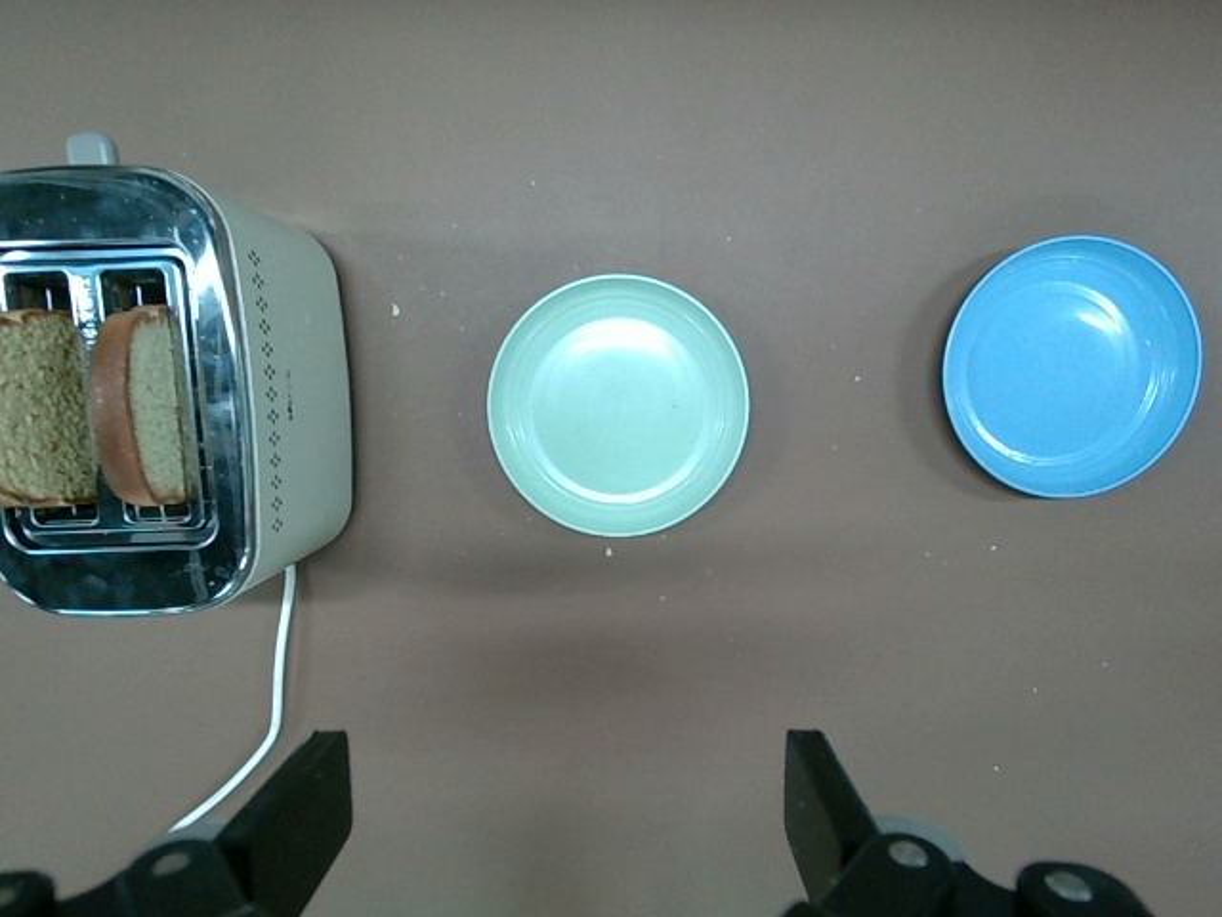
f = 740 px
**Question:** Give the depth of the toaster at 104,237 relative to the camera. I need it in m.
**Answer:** 0.389 meters

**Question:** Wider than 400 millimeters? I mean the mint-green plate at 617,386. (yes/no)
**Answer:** no

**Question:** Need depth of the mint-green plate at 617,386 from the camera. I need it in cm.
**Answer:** 57.6 centimeters

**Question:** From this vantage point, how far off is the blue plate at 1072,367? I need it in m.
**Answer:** 0.568 meters

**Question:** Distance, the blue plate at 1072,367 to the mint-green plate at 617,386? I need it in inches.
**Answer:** 13.9 inches

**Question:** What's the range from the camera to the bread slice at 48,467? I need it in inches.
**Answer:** 15.7 inches

